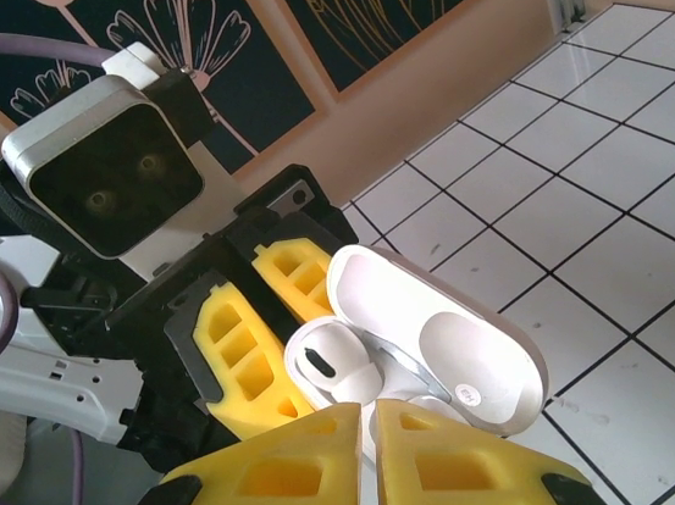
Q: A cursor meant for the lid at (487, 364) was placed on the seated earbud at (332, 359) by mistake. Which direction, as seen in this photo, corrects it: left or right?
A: Right
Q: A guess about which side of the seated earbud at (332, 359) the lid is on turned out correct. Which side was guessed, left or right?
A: Right
